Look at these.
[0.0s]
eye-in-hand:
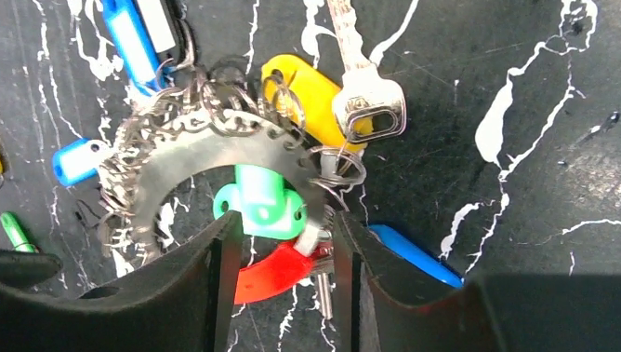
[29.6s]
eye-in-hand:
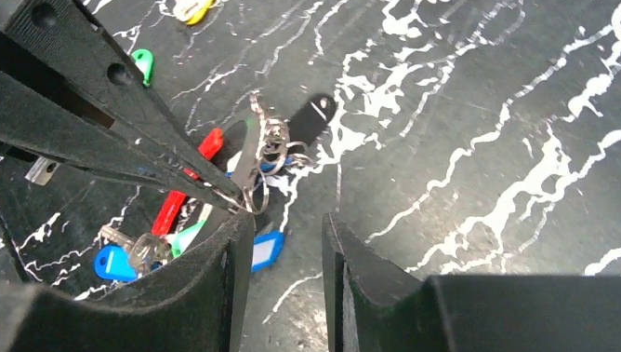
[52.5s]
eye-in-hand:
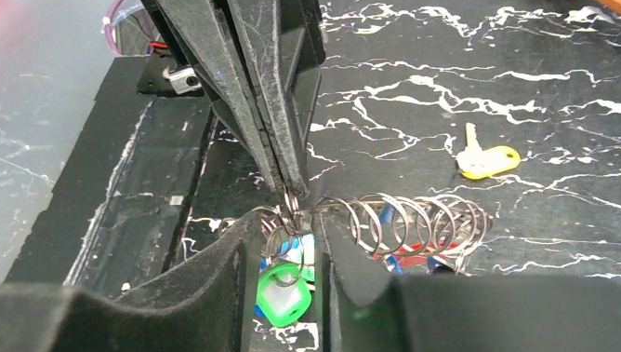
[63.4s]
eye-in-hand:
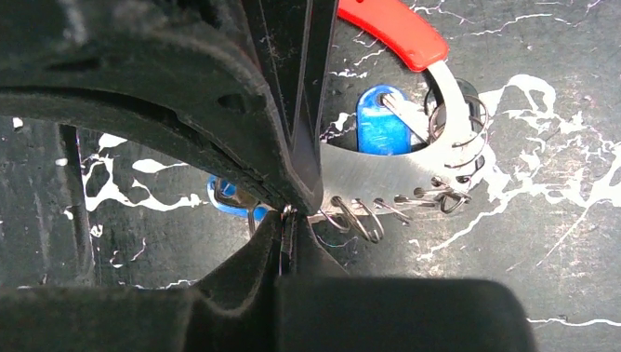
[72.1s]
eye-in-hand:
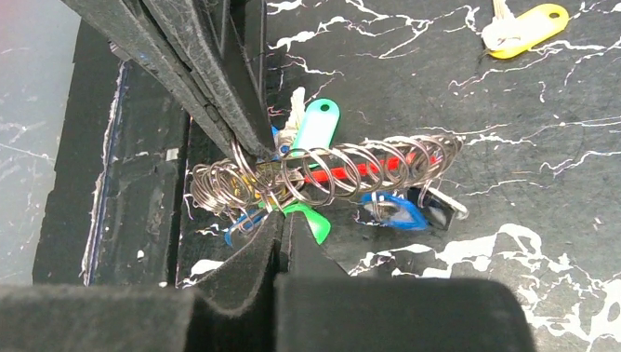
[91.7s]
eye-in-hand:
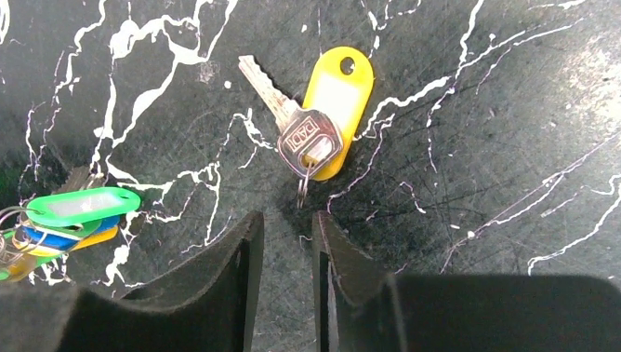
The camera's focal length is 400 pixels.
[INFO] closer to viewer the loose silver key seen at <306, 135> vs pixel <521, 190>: Pixel <521, 190>
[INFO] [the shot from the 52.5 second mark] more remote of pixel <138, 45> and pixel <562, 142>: Pixel <138, 45>
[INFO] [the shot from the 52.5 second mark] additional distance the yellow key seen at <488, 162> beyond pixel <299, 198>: 16.8cm
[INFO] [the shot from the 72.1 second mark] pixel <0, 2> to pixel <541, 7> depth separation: 19.8cm
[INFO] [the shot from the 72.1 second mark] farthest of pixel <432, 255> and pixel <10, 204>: Pixel <10, 204>
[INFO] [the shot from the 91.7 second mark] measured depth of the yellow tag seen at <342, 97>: 13.8cm
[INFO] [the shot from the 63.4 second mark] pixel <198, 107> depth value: 6.7cm
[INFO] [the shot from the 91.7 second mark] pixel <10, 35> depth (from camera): 20.9cm
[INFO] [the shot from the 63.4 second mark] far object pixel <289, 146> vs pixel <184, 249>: Pixel <184, 249>
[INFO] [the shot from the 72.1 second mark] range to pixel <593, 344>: 18.6cm
